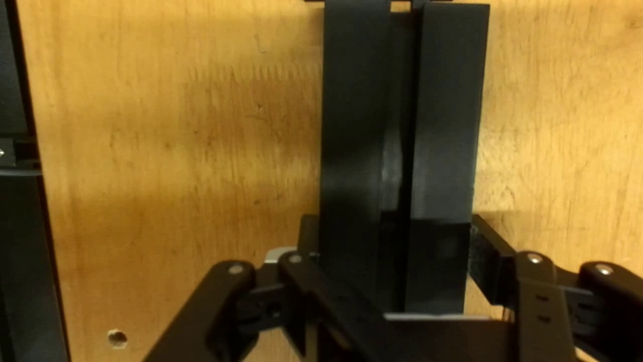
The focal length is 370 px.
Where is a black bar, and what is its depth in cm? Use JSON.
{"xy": [454, 21], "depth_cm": 13.7}
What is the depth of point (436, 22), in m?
0.14
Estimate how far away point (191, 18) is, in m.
0.16
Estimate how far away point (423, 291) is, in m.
0.15
